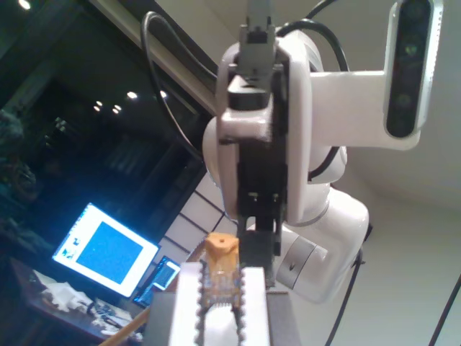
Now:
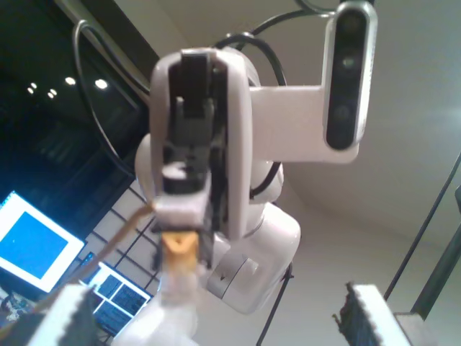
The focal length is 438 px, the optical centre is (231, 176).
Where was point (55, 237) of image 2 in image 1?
[131, 243]
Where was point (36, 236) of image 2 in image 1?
[114, 244]
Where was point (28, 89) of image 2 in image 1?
[94, 107]
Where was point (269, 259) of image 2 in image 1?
[337, 245]
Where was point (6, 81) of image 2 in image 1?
[75, 102]
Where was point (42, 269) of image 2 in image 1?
[121, 274]
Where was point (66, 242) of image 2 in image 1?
[141, 247]
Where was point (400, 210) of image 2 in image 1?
out of view
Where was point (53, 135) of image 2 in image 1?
[121, 148]
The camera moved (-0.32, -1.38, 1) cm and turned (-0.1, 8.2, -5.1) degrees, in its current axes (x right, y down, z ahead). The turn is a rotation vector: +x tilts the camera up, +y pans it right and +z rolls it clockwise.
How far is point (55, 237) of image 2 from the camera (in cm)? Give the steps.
Same point in image 1: (131, 243)
Lens distortion: small
Corrected for the turn = (131, 243) rotated by (0.1, -8.2, 5.1) degrees = (57, 233)
Shift in y = 233 - 237 = -4 px, too small to triangulate
Depth by eye: about 203.0 cm
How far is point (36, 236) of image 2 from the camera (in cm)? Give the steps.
Same point in image 1: (114, 244)
Lens distortion: small
Corrected for the turn = (114, 244) rotated by (0.1, -8.2, 5.1) degrees = (38, 233)
Shift in y = 233 - 236 = -3 px, too small to triangulate
Depth by eye: about 197.6 cm
